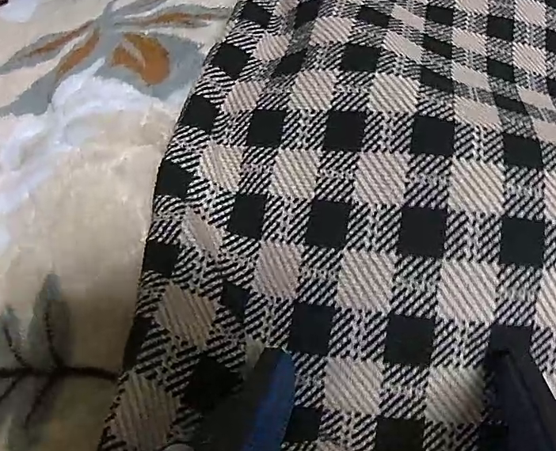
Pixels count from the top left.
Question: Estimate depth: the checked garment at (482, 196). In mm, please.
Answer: 126 mm

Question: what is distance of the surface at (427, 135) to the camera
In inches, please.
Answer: 5 in

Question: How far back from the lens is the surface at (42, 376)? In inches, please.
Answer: 5 in

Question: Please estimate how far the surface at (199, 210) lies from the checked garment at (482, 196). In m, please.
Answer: 0.08 m

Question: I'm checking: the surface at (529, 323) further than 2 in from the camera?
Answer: Yes

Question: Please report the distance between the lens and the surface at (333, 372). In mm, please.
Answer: 123 mm

